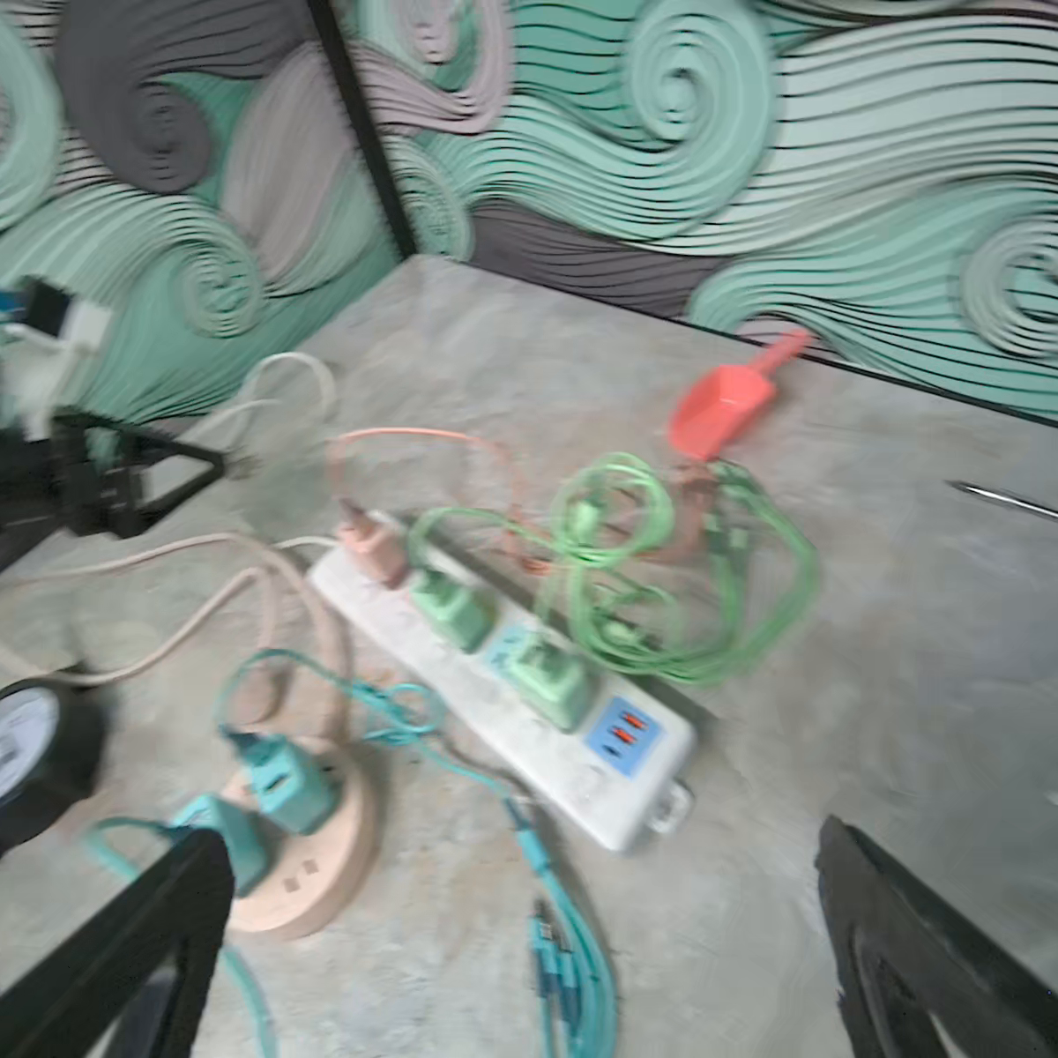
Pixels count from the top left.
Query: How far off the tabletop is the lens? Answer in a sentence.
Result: The camera is 363 millimetres above the tabletop.
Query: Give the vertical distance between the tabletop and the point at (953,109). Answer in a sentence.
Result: Measured up from the tabletop, the point at (953,109) is at 172 millimetres.
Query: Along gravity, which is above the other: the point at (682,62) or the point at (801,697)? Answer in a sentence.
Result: The one that's higher is the point at (682,62).
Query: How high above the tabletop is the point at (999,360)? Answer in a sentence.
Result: Relative to the tabletop, the height of the point at (999,360) is 15 millimetres.
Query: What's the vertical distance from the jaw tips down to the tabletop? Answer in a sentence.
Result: The tool tip's height over the tabletop is 261 millimetres.
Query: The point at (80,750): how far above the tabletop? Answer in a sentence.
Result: The point at (80,750) is 17 millimetres above the tabletop.
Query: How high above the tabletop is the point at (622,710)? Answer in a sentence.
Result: Relative to the tabletop, the height of the point at (622,710) is 30 millimetres.
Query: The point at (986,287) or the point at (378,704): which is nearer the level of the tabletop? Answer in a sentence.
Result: The one that's lower is the point at (378,704).
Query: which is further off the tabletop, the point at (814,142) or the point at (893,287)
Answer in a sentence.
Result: Of the point at (814,142) and the point at (893,287), the point at (814,142) is higher.
